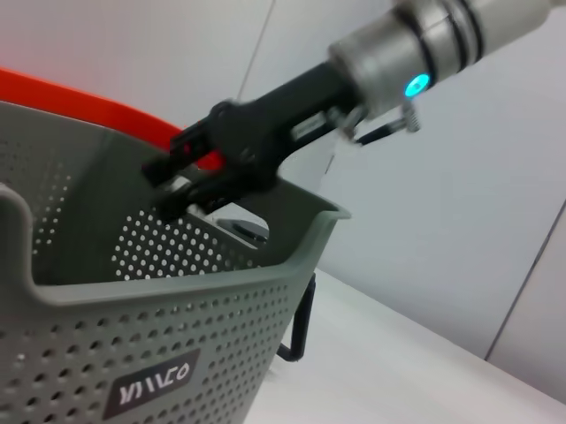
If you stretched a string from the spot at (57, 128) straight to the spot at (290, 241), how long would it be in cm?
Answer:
21.2 cm
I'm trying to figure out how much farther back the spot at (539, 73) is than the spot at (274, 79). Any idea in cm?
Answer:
13.8 cm
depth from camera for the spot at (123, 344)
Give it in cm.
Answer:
22.3 cm
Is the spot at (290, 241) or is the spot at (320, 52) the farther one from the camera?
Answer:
the spot at (320, 52)
